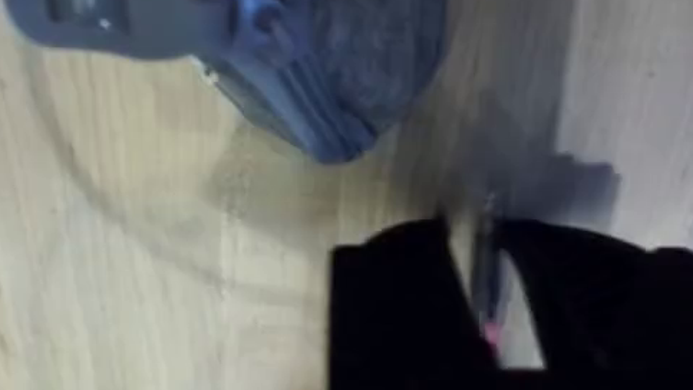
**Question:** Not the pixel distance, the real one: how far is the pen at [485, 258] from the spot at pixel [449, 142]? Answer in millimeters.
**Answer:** around 50 mm

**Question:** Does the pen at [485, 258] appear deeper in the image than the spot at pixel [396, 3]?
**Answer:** yes

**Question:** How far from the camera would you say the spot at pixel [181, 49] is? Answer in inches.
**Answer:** around 3.2 in

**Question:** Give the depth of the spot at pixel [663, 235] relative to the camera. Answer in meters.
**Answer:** around 0.203 m

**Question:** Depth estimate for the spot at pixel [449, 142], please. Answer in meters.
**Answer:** around 0.191 m

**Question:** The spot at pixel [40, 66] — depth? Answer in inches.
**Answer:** around 7.3 in

